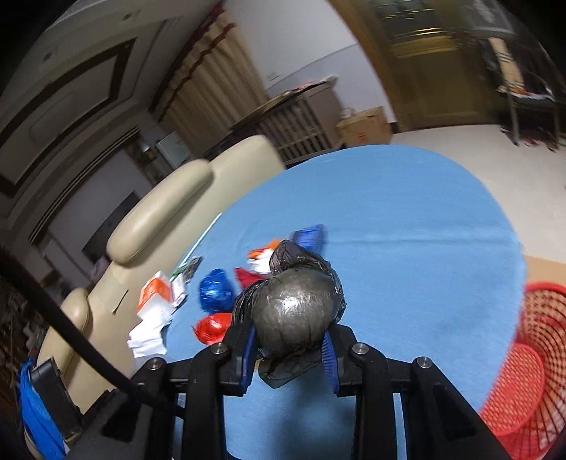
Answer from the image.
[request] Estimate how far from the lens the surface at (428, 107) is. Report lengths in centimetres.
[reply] 159.9 cm.
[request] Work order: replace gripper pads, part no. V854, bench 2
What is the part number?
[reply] V854
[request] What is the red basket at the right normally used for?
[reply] Holding or carrying things
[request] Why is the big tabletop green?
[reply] It isn't green; it's blue.
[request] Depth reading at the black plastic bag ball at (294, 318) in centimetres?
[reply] 9.4 cm.
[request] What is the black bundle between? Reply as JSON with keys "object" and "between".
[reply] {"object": "black bundle", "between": "gripper fingers"}
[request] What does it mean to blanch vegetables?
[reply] Boil briefly, then cool in ice water
